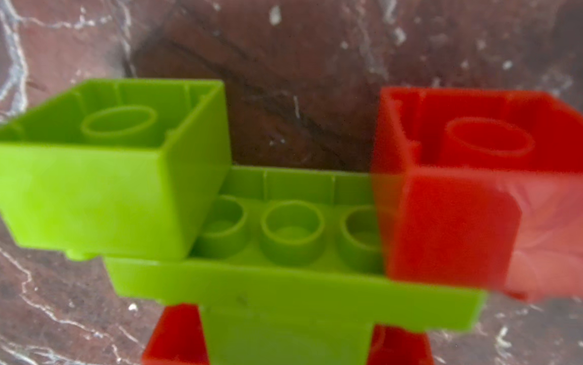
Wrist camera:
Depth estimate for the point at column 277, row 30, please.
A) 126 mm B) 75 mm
B) 75 mm
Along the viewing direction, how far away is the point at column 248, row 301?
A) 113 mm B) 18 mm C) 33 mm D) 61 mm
D) 61 mm
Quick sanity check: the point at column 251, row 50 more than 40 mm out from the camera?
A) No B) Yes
B) Yes
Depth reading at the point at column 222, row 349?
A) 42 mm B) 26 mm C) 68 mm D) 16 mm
C) 68 mm
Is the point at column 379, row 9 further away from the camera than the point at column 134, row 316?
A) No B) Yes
A) No
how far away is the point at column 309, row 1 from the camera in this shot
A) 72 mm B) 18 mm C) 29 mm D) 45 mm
A) 72 mm
